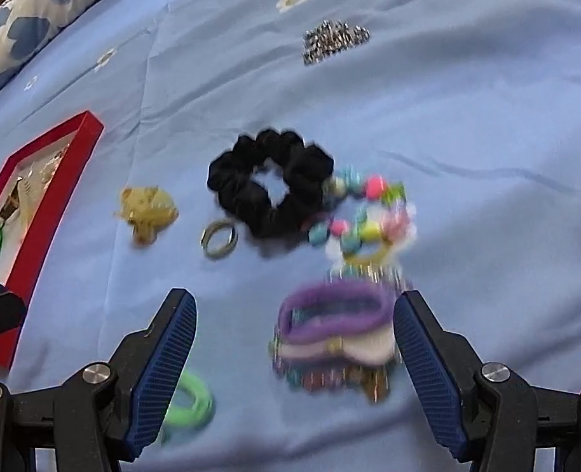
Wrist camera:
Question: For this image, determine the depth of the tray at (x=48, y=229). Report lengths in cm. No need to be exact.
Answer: 32 cm

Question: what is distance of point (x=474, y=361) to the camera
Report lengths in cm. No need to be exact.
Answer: 8 cm

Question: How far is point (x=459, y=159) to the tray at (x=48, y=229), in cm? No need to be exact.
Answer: 34 cm

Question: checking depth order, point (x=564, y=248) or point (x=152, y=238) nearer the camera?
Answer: point (x=564, y=248)

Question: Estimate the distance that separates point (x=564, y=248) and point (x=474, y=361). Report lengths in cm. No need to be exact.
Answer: 8 cm

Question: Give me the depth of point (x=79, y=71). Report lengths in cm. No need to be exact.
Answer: 54 cm

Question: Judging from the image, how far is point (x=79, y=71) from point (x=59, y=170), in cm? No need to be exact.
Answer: 31 cm

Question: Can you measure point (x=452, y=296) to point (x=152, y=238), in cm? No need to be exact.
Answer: 19 cm

